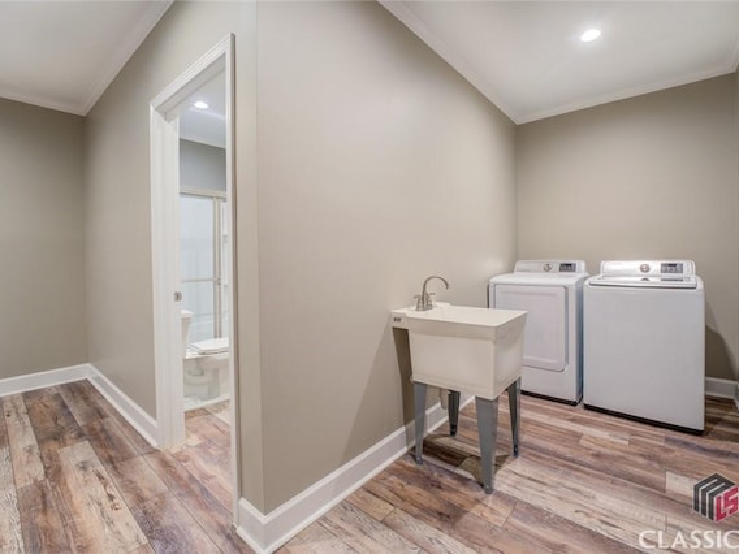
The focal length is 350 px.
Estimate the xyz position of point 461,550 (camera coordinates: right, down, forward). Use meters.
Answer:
(0.35, 1.05, 1.34)

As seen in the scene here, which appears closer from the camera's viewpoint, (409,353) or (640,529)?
(640,529)

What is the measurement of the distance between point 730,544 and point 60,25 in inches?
170

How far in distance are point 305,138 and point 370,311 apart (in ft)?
2.92

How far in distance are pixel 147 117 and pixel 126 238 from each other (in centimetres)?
85

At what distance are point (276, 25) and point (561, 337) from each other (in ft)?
8.75

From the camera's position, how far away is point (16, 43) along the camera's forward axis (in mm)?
2444

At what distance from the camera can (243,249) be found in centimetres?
143

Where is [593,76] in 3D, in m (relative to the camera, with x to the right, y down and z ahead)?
(1.81, -1.62, 2.76)

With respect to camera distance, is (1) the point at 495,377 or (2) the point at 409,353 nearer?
(1) the point at 495,377

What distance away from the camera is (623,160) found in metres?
3.07

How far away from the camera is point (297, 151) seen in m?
1.49

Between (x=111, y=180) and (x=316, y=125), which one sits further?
(x=111, y=180)

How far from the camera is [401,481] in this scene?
5.82ft

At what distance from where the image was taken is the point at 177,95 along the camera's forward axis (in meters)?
1.90

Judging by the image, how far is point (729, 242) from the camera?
2.66m

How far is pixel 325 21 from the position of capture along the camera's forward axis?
160cm

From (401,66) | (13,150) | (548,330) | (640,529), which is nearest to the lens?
(640,529)

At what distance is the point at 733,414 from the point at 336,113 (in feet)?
10.9

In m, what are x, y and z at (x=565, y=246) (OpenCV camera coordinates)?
(1.94, -0.30, 3.41)

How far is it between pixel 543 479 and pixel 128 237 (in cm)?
297

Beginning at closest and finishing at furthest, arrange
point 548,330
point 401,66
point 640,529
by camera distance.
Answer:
point 640,529, point 401,66, point 548,330

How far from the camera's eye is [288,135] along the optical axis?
57.3 inches
